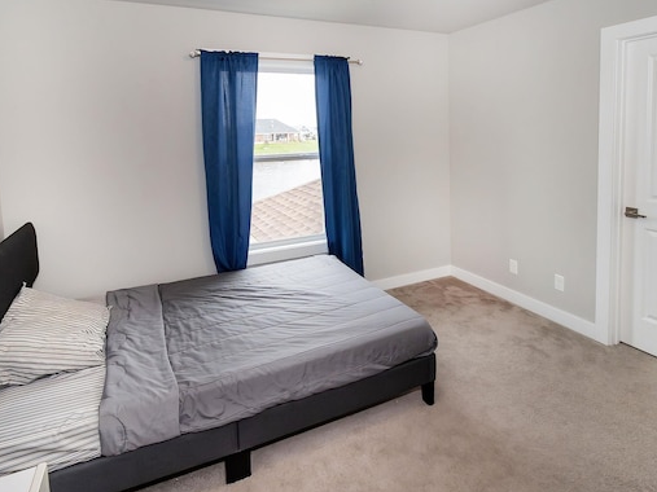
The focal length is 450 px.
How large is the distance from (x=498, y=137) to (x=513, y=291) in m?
1.35

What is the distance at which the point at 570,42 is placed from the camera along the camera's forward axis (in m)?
3.07

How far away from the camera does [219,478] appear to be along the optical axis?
2.12 metres

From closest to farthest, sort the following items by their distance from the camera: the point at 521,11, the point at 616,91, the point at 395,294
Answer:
the point at 616,91, the point at 521,11, the point at 395,294

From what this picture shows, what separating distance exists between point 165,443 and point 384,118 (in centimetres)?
318

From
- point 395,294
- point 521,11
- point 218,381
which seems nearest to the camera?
point 218,381

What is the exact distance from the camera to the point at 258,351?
229cm

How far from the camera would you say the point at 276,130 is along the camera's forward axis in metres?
3.83

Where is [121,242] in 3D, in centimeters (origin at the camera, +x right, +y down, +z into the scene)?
(-151, -3, 335)

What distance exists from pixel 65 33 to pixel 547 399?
377 centimetres

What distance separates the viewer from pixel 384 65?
4.02 meters

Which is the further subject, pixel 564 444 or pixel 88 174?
pixel 88 174

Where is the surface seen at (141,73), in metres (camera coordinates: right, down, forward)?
(-1.32, -1.23, 3.21)

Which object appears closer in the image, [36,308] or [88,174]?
[36,308]

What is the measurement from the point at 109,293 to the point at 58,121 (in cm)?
120

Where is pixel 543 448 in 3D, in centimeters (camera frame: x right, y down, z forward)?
(104, 97, 215)

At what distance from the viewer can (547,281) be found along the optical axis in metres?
3.56

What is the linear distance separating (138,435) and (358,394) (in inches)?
40.2

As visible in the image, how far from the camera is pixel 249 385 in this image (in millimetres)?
2062

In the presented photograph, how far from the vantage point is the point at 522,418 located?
94.2 inches

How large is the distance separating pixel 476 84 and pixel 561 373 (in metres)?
2.56

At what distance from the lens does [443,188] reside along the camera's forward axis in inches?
178

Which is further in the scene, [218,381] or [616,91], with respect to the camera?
[616,91]
